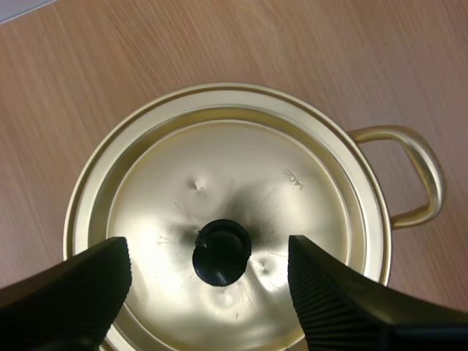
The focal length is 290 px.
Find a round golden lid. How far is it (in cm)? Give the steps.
Location: (243, 155)
Endpoints: (67, 217), (385, 217)
Span in the image = 385 − 67 = 318 px
Real span ≈ 17.0 cm
Depth = focal length × real span / span in the image = 290 × 17.0 / 318 = 15.5 cm
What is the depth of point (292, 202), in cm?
15.3
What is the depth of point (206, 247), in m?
0.124
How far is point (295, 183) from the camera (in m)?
0.154
